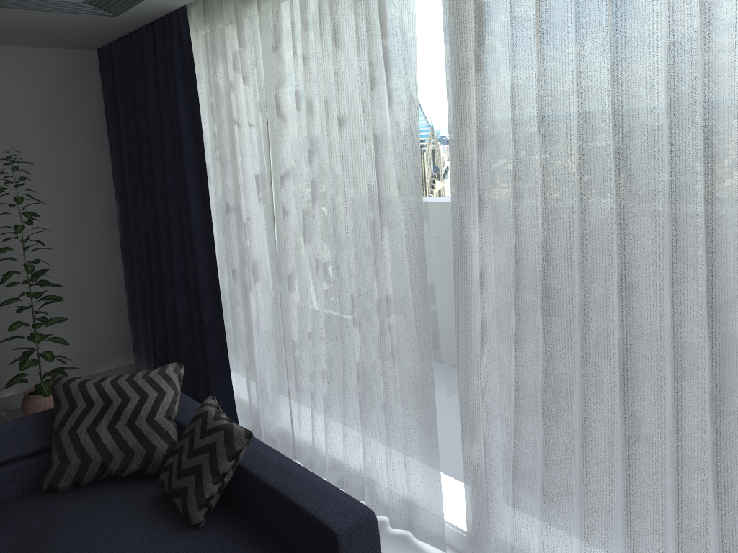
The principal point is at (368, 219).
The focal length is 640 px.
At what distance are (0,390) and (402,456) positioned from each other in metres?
2.92

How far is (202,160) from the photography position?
12.2 ft

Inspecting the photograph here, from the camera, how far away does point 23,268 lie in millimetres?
4552

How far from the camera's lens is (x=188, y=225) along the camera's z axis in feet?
13.1

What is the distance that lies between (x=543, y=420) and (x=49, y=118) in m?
4.10

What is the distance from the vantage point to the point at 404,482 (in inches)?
110

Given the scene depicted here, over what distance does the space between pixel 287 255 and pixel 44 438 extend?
1.35 m

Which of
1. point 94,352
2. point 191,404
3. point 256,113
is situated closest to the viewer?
point 191,404

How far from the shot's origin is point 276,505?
2.29 m

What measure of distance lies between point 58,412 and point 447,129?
2093 millimetres

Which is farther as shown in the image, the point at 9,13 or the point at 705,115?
the point at 9,13

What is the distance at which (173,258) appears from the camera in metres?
4.10

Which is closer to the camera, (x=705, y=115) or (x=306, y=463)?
(x=705, y=115)

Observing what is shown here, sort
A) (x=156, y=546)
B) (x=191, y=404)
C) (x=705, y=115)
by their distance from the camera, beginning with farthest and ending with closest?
(x=191, y=404) > (x=156, y=546) > (x=705, y=115)

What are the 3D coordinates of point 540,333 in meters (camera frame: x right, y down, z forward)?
(0.56, 0.37, 2.09)

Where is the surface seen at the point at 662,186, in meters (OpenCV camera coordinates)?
(0.80, -0.09, 1.72)

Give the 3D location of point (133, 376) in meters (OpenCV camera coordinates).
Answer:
(-1.08, 0.72, 2.92)

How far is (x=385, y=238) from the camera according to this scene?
2.59 meters

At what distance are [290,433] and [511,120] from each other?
2213mm

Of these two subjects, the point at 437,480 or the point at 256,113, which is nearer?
the point at 437,480

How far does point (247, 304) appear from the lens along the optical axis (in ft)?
12.1

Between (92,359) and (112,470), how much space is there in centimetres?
239

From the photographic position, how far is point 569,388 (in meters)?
2.01
